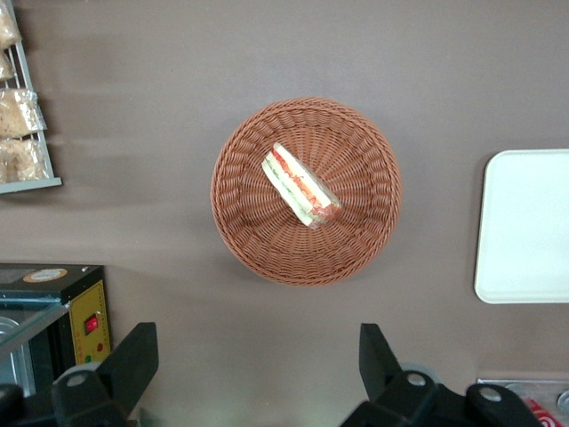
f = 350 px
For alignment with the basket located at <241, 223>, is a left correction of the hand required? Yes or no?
yes

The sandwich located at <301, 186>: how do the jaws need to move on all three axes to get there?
Roughly 3.5 cm right, 4.3 cm up and 33.0 cm forward.

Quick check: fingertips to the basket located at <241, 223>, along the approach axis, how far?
I'd say 41.8 cm.

